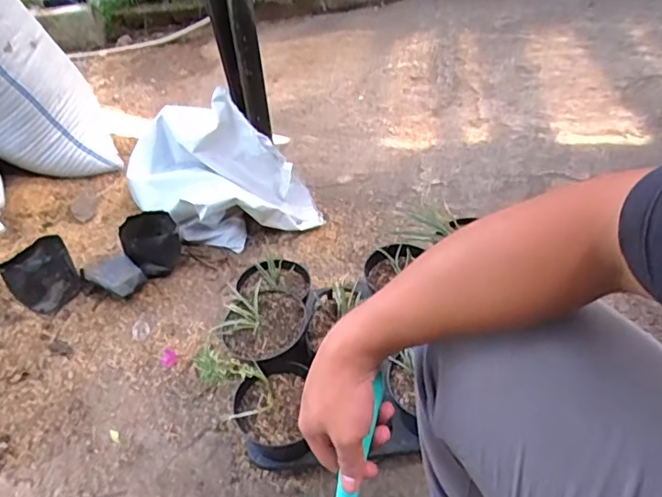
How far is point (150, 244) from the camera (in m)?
1.051
